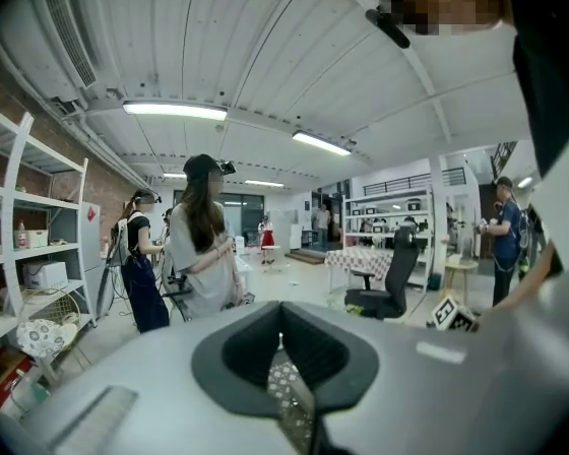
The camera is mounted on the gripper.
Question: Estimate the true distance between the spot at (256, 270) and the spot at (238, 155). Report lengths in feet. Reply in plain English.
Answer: In the real scene, the spot at (256, 270) and the spot at (238, 155) are separated by 9.4 feet, point to point.

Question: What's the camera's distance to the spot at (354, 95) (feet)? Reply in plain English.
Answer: Measured from the camera, the spot at (354, 95) is 5.1 feet away.

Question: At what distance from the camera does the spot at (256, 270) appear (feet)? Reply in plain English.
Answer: The distance from the camera to the spot at (256, 270) is 12.6 feet.

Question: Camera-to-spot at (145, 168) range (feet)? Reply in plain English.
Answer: The spot at (145, 168) is at a depth of 10.0 feet.

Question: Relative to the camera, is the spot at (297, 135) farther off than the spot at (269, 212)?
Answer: No

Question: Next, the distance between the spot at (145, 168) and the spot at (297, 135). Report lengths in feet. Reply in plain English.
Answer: The real-world distance between the spot at (145, 168) and the spot at (297, 135) is approximately 13.2 feet.

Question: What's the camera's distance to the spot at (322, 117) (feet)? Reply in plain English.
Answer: As far as I can tell, the spot at (322, 117) is 6.7 feet from the camera.

